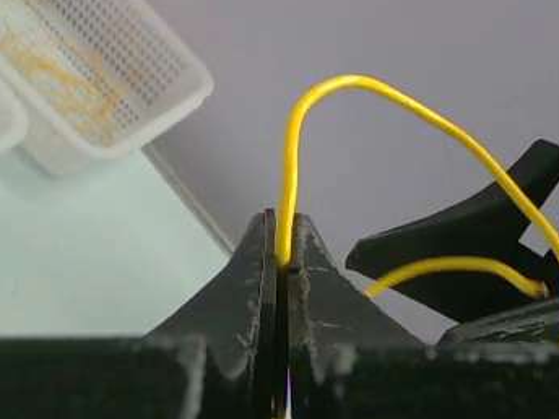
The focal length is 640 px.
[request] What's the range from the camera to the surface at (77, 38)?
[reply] 83.4 centimetres
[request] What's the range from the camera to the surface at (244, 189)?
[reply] 86.6 centimetres
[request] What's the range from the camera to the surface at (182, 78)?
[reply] 81.7 centimetres
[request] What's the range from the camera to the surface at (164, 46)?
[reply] 81.4 centimetres
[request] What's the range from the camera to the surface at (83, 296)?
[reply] 65.5 centimetres
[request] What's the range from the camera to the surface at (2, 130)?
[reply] 58.2 centimetres
